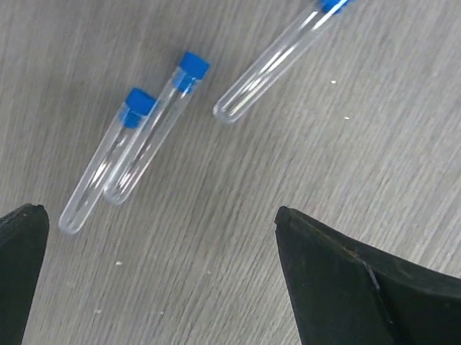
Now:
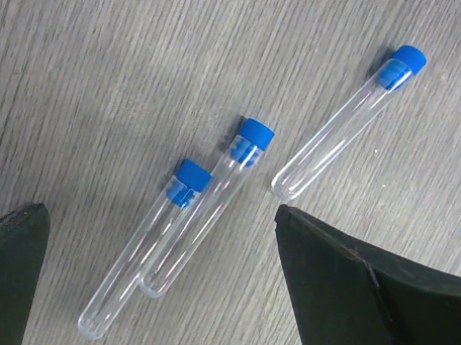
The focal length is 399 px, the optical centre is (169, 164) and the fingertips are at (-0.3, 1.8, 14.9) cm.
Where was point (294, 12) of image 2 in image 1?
out of view
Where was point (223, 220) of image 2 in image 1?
[171, 138]
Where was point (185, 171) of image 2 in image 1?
[134, 99]
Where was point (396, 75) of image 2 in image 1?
out of view
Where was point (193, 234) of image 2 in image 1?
[146, 152]
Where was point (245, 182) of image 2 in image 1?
[187, 106]
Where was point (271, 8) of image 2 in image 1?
out of view
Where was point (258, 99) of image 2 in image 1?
[200, 34]
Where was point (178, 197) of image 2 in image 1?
[129, 121]
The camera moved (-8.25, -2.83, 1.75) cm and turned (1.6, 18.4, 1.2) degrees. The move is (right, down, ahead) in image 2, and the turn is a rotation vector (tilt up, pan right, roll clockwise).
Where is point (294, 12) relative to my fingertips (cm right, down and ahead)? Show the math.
In image 1: out of view, so can't triangulate
Depth ≈ 15.8 cm
Right of the camera = (x − centre x) × depth / focal length = (294 − 169) × 15.8 / 399 = 4.9 cm
Down from the camera = (y − centre y) × depth / focal length = (12 − 164) × 15.8 / 399 = -6.0 cm
Offset = (right, down, depth) − fingertips = (4.9, -6.0, 15.8) − (-0.3, 1.8, 14.9) = (5.2, -7.8, 0.9) cm
Between the fingers? no
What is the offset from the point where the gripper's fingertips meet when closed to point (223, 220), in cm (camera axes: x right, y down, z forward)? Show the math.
In image 1: (171, 138)
Lens distortion: small
Corrected for the turn = (171, 138) rotated by (-1.6, -18.4, -1.2) degrees = (38, 150)
Disparity in x = 38 − 223 = -185 px
Pixels from centre = 38 − 169 = -131 px
Depth = (focal length × move right − pixels from centre × move ahead) / disparity = (399 × (-8.25) − (-131) × 1.75) / (-185) = (-3291.75 − (-229.25)) / (-185) = -3062.5 / (-185) = 16.6 cm
Right of the camera = (x − centre x) × depth / focal length = (223 − 169) × 16.6 / 399 = 2.2 cm
Down from the camera = (y − centre y) × depth / focal length = (220 − 164) × 16.6 / 399 = 2.3 cm
Offset = (right, down, depth) − fingertips = (2.2, 2.3, 16.6) − (-0.3, 1.8, 14.9) = (2.5, 0.5, 1.7) cm
Between the fingers? maybe
